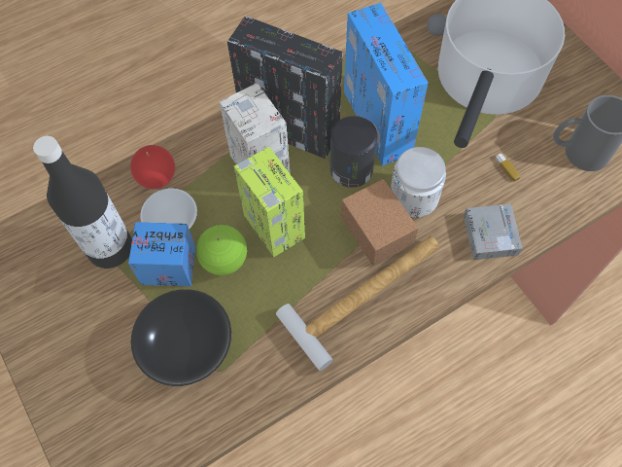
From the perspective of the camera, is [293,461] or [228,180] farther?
[293,461]

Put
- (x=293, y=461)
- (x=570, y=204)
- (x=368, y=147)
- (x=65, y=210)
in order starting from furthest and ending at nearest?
(x=293, y=461), (x=570, y=204), (x=368, y=147), (x=65, y=210)

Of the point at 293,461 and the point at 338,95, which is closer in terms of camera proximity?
the point at 338,95

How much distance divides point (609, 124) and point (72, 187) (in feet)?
2.847

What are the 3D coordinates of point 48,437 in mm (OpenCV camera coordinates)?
(-382, 295, 1027)

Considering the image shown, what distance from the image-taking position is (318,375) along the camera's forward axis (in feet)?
3.483

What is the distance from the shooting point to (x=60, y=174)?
92.3cm

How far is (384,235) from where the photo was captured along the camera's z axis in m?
1.093

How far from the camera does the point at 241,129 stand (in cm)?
106.7

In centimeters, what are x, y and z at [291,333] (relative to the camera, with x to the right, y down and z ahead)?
(-3.0, 15.1, 107.3)

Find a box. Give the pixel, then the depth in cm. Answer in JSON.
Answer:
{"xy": [492, 232], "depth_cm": 113.2}

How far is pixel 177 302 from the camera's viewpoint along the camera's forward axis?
42.91 inches

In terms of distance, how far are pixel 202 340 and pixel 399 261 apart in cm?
33.0

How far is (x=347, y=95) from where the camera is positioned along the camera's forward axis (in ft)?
4.182

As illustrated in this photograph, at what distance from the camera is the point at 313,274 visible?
44.55 inches

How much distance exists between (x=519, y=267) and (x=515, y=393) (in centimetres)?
91.6

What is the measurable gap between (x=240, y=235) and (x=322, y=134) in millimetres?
219

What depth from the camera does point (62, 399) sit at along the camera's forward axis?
105.1 centimetres
